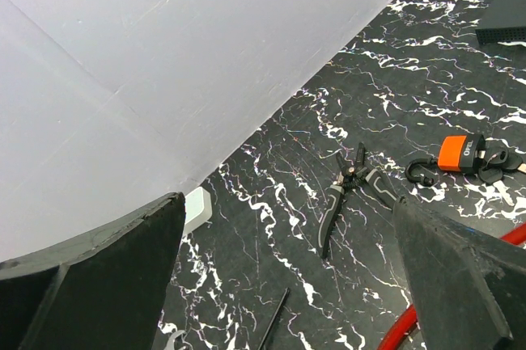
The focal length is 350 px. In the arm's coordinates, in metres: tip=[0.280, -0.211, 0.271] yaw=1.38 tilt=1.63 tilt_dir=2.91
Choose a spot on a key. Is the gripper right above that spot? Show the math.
Key: at (515, 164)
Going straight down, the gripper lands at: (442, 349)
Gap right in the image ≈ 0.124 m
Gap up in the image ≈ 0.158 m
Image right, in the arm's axes = (cos(yaw), sin(yaw)) = (cos(1.38), sin(1.38)) = (0.190, 0.982)
Image up, in the arm's axes = (-sin(yaw), cos(yaw)) = (-0.982, 0.190)
Move = gap right × image right + gap up × image up = 0.124 × (0.190, 0.982) + 0.158 × (-0.982, 0.190) = (-0.132, 0.152) m
Goal = tip + move = (0.280, -0.211) + (-0.132, 0.152) = (0.148, -0.059) m
Distance to move = √((-0.132)² + 0.152²) = 0.201 m
Lined up (within 0.02 m)? 0.201 ≥ 0.02, so no
